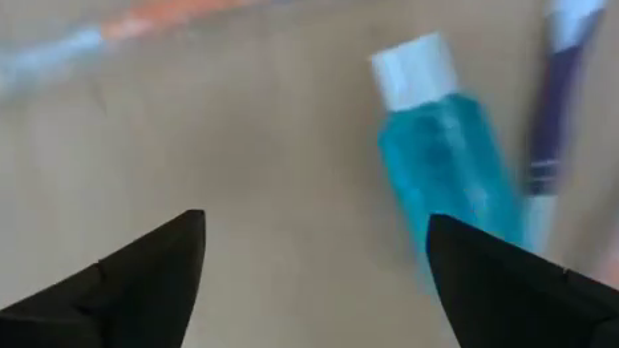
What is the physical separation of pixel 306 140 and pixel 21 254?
0.121m

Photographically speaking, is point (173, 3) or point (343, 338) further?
point (343, 338)

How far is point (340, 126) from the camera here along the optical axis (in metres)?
0.158

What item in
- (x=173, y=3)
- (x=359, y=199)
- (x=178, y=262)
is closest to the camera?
(x=178, y=262)

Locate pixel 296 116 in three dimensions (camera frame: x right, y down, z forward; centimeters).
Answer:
(-0.5, -2.1, 15.6)

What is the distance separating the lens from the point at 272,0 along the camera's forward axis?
0.475 feet

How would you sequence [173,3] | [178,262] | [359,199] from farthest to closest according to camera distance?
[359,199] → [173,3] → [178,262]

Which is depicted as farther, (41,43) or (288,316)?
(288,316)

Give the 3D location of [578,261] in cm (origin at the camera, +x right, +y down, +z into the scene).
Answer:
(10.3, 3.3, 17.5)

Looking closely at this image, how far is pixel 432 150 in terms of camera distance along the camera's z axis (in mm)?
155

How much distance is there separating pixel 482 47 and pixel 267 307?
126 mm

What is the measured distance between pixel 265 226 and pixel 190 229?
73 millimetres

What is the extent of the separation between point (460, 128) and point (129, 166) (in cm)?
12.1

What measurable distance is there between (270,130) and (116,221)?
6.9cm

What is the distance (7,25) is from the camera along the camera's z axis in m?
0.142

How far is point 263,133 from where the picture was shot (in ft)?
0.513

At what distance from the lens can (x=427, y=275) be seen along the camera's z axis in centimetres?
17.3

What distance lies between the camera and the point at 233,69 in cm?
15.0

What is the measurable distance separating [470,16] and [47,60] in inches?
5.95

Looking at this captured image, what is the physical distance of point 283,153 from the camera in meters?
0.159

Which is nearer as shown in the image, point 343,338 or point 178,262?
point 178,262

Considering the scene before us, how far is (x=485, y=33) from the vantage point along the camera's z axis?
0.153 meters

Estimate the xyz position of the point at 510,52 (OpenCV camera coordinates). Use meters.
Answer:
(0.070, -0.043, 0.155)
